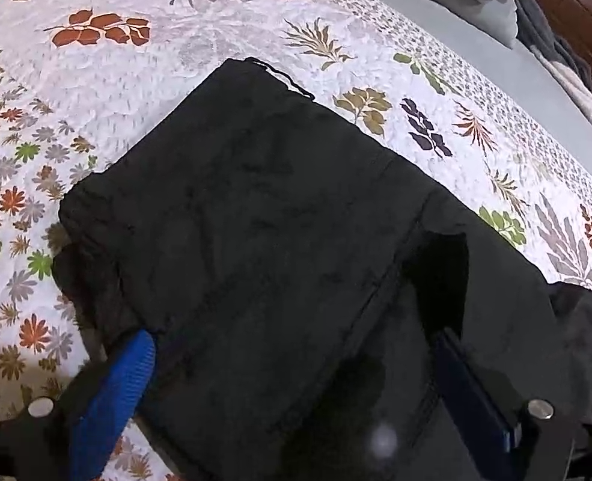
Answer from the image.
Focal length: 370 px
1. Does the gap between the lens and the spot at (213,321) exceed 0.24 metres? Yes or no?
no
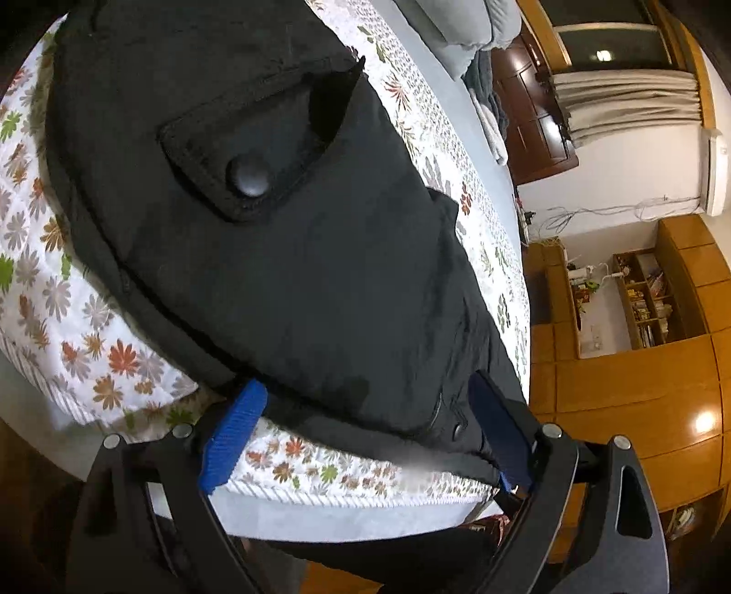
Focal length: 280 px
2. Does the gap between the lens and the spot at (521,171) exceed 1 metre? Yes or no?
yes
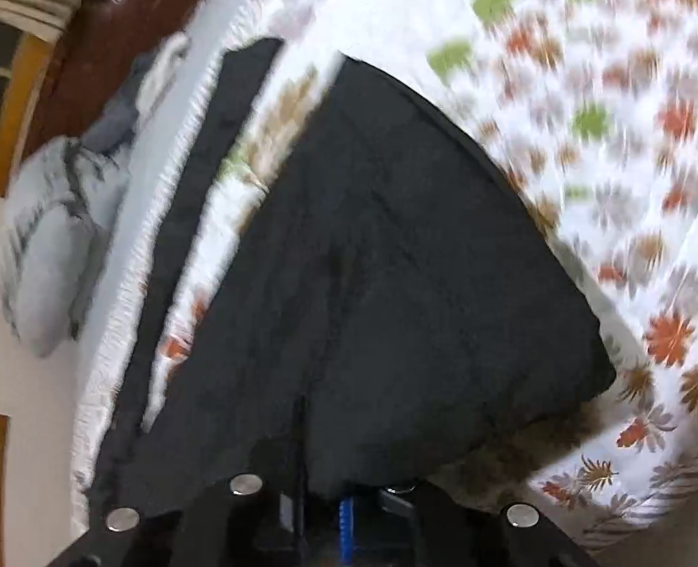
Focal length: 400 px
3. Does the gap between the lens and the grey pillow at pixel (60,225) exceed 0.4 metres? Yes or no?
yes
